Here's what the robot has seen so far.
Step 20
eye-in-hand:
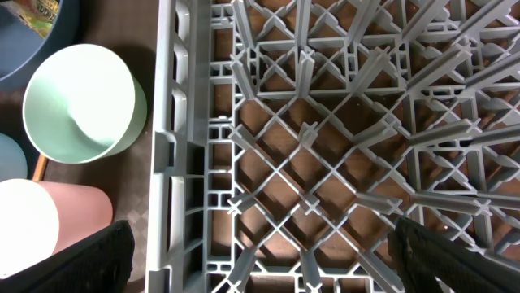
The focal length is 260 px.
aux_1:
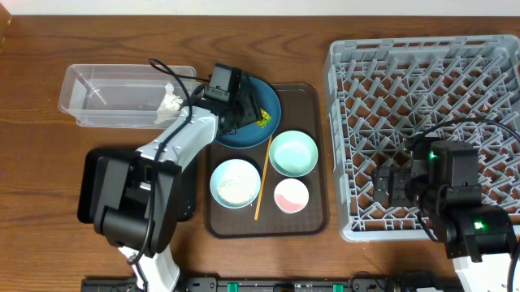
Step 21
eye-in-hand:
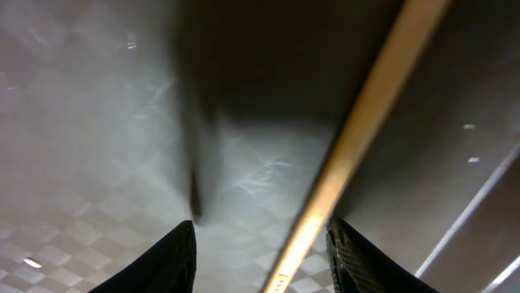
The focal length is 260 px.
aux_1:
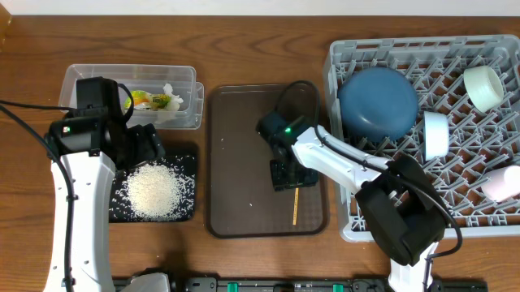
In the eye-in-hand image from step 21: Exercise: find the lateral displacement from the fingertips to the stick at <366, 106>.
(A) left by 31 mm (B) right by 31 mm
B
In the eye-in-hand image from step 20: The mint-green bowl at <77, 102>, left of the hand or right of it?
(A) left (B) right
A
